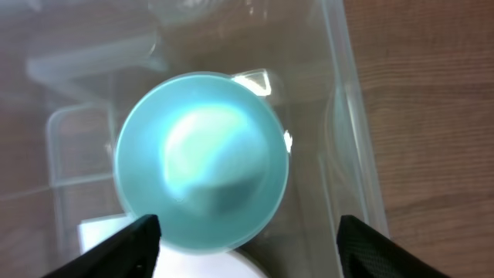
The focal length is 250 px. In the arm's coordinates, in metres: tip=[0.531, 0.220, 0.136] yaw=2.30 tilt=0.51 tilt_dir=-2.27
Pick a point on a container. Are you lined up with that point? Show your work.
Container: pixel (89, 51)
Going straight down, the gripper lands at: (255, 192)
Offset right in the picture ≈ -0.178 m
Offset up in the picture ≈ 0.138 m
Picture right, in the arm's axes = (cos(yaw), sin(yaw)) = (cos(2.30), sin(2.30)) = (-0.666, 0.746)
Picture up, in the arm's axes = (-sin(yaw), cos(yaw)) = (-0.746, -0.666)
Move = offset right × picture right + offset up × picture up = -0.178 × (-0.666, 0.746) + 0.138 × (-0.746, -0.666) = (0.016, -0.225) m
Target = tip + move = (0.531, 0.220) + (0.016, -0.225) = (0.547, -0.005) m
Distance to move = √(0.016² + (-0.225)²) = 0.226 m
Lined up (within 0.02 m)? 0.226 ≥ 0.02, so no
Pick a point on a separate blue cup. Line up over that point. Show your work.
Separate blue cup: pixel (201, 166)
Going straight down, the gripper lands at: (255, 192)
Offset right in the picture ≈ -0.046 m
Offset up in the picture ≈ 0.020 m
Picture right, in the arm's axes = (cos(yaw), sin(yaw)) = (cos(2.30), sin(2.30)) = (-0.666, 0.746)
Picture up, in the arm's axes = (-sin(yaw), cos(yaw)) = (-0.746, -0.666)
Move = offset right × picture right + offset up × picture up = -0.046 × (-0.666, 0.746) + 0.020 × (-0.746, -0.666) = (0.016, -0.048) m
Target = tip + move = (0.531, 0.220) + (0.016, -0.048) = (0.547, 0.172) m
Distance to move = √(0.016² + (-0.048)²) = 0.051 m
Lined up before the move (within 0.02 m)? 0.051 ≥ 0.02, so no
